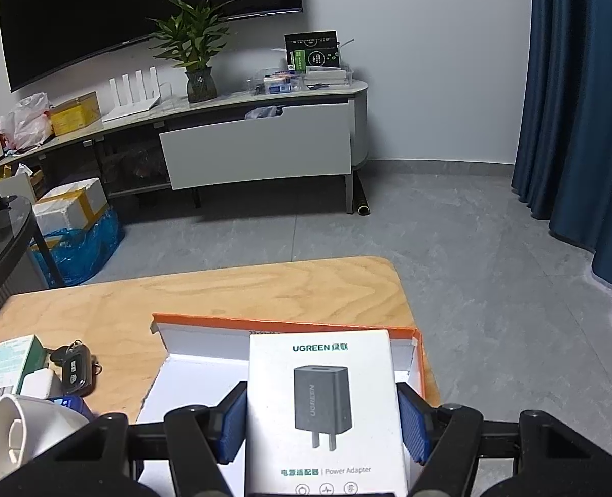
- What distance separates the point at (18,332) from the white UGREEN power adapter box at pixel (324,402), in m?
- 0.474 metres
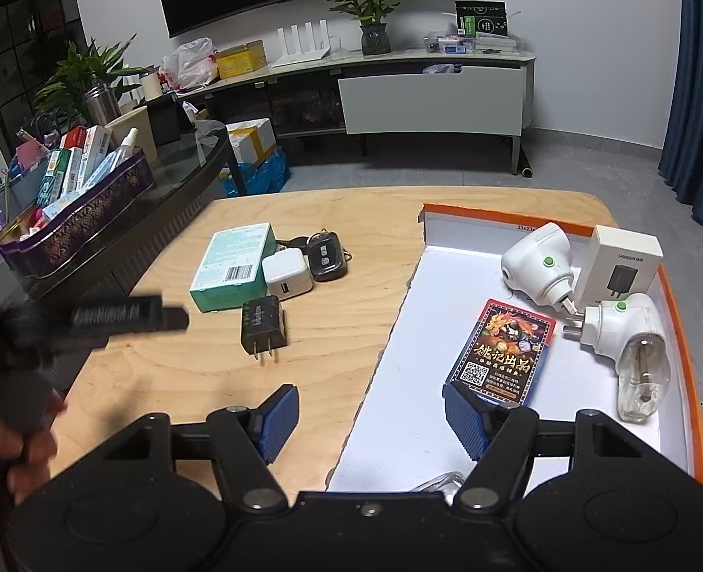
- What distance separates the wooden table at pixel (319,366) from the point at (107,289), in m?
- 0.379 metres
